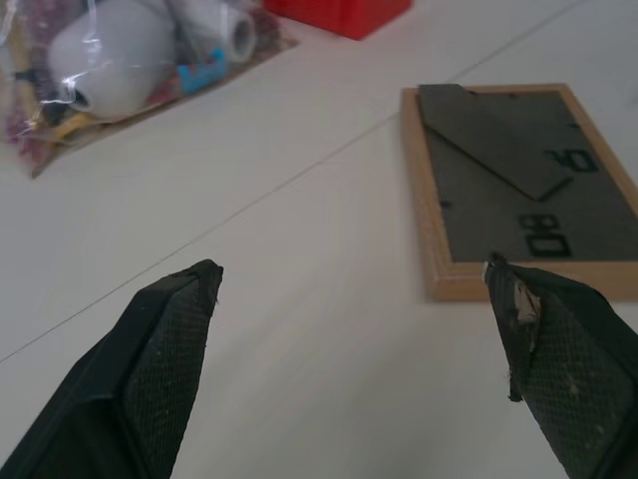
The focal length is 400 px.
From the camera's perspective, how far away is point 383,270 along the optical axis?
221 mm

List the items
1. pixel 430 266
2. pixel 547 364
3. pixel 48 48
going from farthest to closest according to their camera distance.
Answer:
pixel 48 48, pixel 430 266, pixel 547 364

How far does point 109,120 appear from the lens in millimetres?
318

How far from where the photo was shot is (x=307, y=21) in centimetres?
41.2

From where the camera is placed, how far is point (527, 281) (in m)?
0.081

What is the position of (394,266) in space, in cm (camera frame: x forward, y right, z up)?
(22.2, 4.2, -1.5)

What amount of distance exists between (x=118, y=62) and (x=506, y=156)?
0.959 ft

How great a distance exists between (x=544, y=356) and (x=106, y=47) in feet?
1.151

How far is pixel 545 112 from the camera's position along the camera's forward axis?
269 mm

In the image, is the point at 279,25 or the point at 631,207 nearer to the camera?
the point at 631,207

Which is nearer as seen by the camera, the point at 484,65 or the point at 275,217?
the point at 275,217

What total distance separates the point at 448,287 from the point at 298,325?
7.7 centimetres

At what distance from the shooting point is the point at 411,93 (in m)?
0.293

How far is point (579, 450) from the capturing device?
66 millimetres

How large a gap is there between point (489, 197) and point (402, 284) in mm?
74

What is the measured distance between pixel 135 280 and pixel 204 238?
47mm

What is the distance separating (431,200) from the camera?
0.738 ft

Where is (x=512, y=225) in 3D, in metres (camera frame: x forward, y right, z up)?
(0.213, 0.105, 0.009)

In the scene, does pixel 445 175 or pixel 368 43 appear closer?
pixel 445 175

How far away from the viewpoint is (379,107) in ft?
1.033

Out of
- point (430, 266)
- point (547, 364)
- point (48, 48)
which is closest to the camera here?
point (547, 364)

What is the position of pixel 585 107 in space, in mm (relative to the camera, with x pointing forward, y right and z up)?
(304, 209, 105)

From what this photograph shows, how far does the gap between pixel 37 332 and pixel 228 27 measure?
0.916 feet
